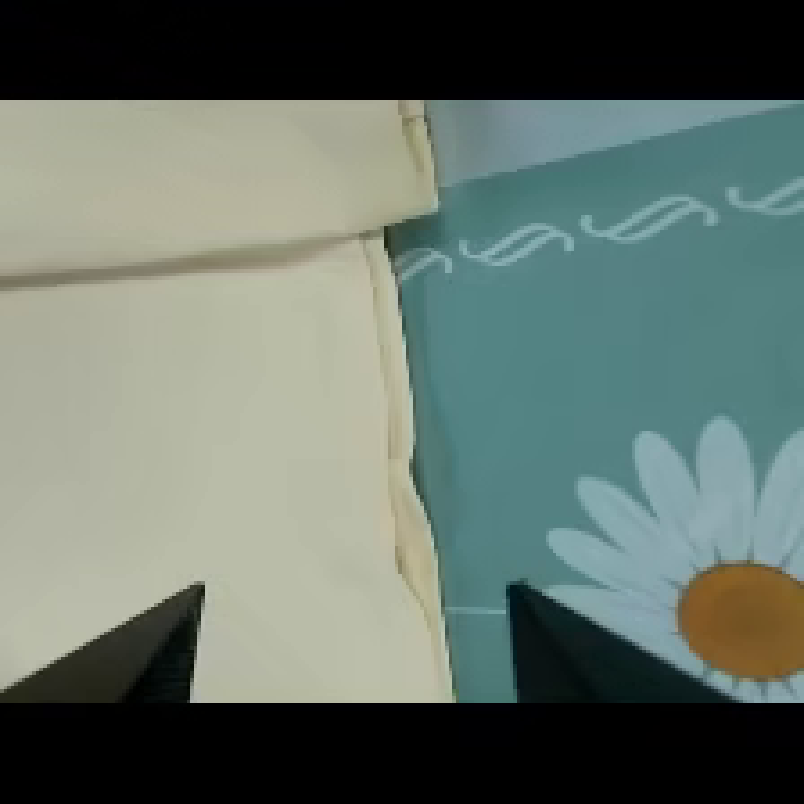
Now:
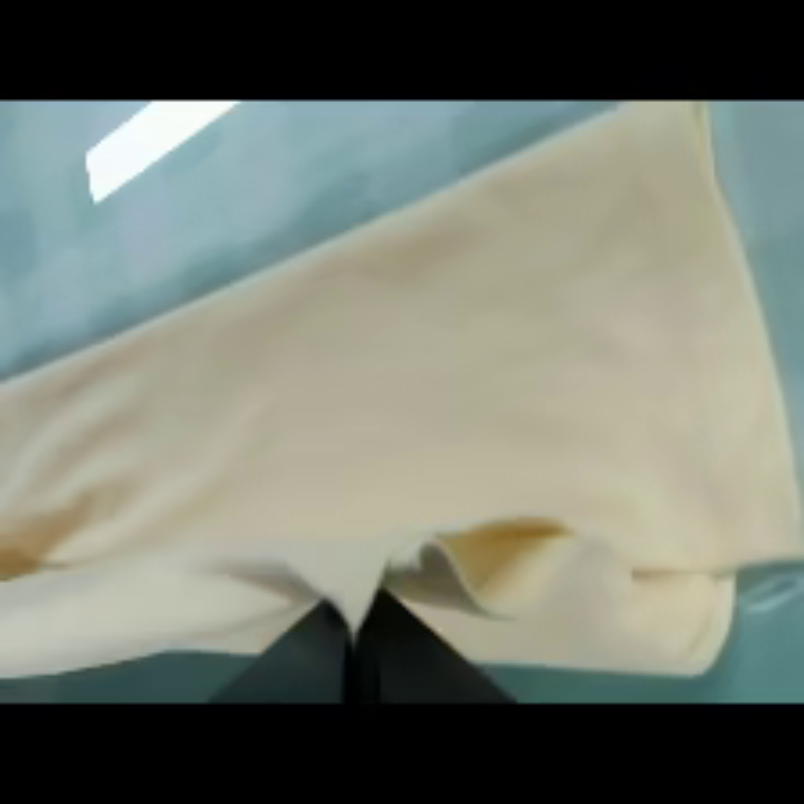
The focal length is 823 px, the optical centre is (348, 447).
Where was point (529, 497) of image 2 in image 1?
[180, 226]
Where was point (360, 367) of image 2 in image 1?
out of view
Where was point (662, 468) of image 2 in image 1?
[300, 185]
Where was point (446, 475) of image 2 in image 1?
[99, 209]
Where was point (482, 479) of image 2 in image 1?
[134, 210]
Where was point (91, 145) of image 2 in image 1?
out of view
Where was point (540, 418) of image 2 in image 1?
[180, 137]
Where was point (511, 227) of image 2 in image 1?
out of view
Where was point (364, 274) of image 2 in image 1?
out of view
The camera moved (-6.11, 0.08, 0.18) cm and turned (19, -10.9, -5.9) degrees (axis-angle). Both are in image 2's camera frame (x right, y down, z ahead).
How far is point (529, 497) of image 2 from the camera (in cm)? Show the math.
Match in image 1: (180, 226)
Lens distortion: small
Without the rotation = (180, 226) rotated by (-19, 10.9, 5.9) degrees = (351, 499)
Parallax in x = 351 - 529 = -178 px
Pixels from centre = 351 - 348 = 3 px
Depth = (focal length * move right - pixels from centre * move ahead) / parallax = (823 * (-6.11) - 3 * 0.18) / (-178) = (-5028.53 - 0.54) / (-178) = -5029.07 / (-178) = 28.3 cm
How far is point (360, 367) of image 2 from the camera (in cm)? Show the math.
Match in image 1: out of view, so can't triangulate
Estimated depth: about 32.0 cm
